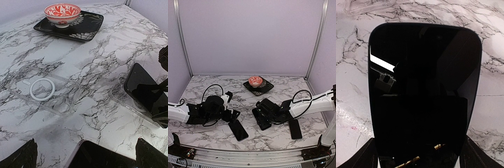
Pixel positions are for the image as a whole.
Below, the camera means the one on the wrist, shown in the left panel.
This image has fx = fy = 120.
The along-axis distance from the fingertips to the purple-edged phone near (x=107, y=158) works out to 5cm.
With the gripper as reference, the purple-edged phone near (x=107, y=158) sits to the right.
